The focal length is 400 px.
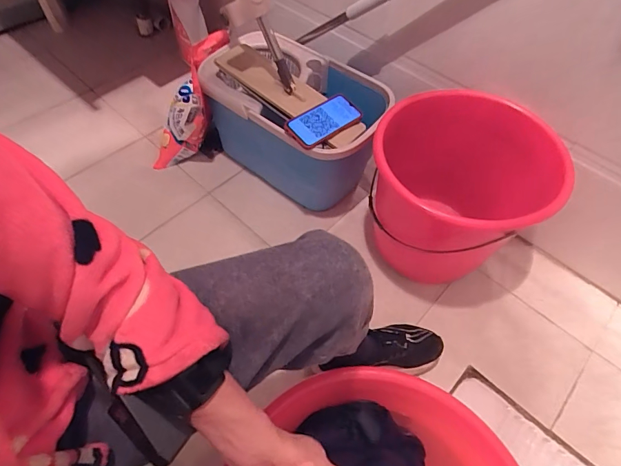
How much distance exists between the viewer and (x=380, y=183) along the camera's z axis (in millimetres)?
872

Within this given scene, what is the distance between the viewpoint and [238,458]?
1.197 feet

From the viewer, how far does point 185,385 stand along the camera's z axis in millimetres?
356

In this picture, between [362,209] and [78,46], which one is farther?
[78,46]

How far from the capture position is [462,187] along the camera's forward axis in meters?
1.043

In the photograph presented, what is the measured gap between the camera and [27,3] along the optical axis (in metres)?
1.409

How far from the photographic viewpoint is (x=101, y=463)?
401 mm

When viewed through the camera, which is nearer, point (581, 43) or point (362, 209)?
point (581, 43)

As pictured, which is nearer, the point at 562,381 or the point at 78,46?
the point at 562,381

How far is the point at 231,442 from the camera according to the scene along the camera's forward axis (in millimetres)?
366

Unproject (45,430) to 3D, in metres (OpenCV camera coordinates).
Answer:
(-0.228, 0.170, 0.342)

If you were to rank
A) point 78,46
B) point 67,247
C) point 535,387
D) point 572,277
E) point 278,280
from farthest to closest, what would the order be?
point 78,46 → point 572,277 → point 535,387 → point 278,280 → point 67,247

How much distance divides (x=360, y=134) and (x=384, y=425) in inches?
21.97

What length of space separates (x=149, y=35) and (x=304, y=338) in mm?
1558

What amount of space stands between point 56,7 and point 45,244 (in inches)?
63.95

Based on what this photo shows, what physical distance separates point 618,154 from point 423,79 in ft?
1.423

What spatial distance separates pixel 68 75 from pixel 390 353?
1.407 m

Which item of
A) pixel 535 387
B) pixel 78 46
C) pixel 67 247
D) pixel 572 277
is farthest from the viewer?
pixel 78 46

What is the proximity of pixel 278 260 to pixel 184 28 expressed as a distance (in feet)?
3.757

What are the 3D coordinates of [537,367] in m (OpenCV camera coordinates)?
(0.484, 0.285, 0.859)

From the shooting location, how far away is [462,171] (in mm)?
1004

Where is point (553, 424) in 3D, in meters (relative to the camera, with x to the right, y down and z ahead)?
(0.476, 0.375, 0.794)

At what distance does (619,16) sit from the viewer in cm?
64.8
